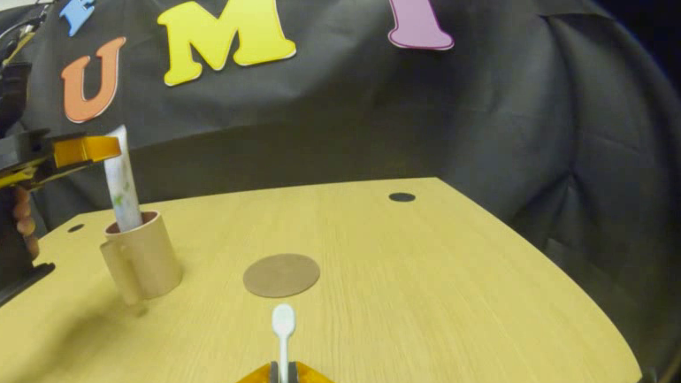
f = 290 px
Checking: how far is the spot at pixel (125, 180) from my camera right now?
0.215 m
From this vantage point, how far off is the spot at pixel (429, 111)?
0.597 m
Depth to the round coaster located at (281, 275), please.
0.282 m
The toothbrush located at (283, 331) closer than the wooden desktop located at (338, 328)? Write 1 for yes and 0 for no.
1
